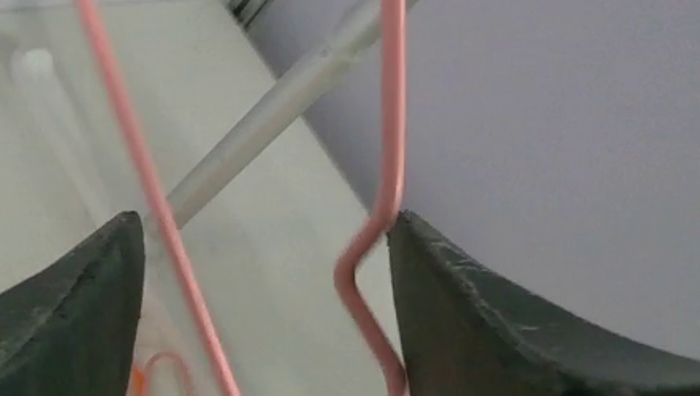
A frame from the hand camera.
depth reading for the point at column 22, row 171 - 48.6cm
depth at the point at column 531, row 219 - 70.2cm
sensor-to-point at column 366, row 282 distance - 68.5cm
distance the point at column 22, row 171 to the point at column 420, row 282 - 45.0cm
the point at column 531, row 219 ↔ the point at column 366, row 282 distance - 17.6cm
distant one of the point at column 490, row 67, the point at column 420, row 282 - The point at column 490, row 67
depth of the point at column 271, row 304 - 58.7cm
